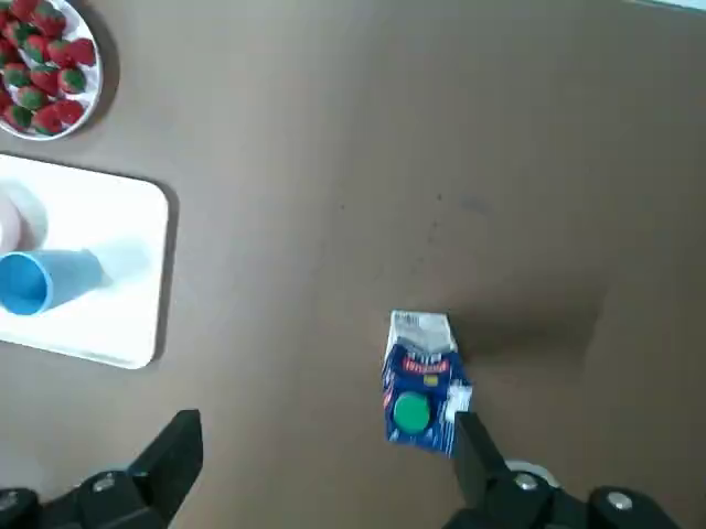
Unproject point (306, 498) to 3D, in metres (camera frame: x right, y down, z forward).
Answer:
(-0.070, 0.337, 0.615)

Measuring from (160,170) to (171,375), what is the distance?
0.286 m

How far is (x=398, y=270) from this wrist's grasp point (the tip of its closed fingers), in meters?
0.402

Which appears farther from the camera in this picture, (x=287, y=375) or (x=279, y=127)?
(x=287, y=375)

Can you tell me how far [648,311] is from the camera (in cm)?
52.4

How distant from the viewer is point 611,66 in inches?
19.14

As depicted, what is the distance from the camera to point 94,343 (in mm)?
604

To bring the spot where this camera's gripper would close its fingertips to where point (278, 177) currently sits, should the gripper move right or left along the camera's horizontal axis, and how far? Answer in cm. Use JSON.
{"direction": "left", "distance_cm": 8.8}

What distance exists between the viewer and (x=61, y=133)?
1.785 ft

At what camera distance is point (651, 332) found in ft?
1.730

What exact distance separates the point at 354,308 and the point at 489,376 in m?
0.198

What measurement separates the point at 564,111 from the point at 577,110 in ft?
0.049

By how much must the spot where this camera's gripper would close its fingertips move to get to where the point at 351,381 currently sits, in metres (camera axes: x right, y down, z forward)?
(0.004, 0.102, 0.424)

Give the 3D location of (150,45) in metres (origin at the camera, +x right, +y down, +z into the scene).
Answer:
(-0.258, -0.280, 0.536)

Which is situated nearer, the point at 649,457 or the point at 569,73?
the point at 569,73

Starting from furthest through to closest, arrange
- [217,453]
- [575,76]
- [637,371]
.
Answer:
[217,453], [637,371], [575,76]

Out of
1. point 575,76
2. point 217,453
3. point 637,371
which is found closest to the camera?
point 575,76

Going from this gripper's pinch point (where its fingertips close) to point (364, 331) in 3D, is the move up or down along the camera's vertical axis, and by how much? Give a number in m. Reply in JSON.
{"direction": "down", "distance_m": 0.031}

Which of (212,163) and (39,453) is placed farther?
(39,453)

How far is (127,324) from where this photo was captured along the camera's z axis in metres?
0.594

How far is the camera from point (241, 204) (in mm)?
556

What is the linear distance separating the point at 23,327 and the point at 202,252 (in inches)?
11.58

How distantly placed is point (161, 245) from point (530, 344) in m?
0.500

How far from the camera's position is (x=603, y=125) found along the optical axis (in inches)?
19.55

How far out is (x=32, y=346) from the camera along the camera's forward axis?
0.605m

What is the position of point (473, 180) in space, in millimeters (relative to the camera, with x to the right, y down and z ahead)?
(146, -106, 522)

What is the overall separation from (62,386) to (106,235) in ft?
0.803
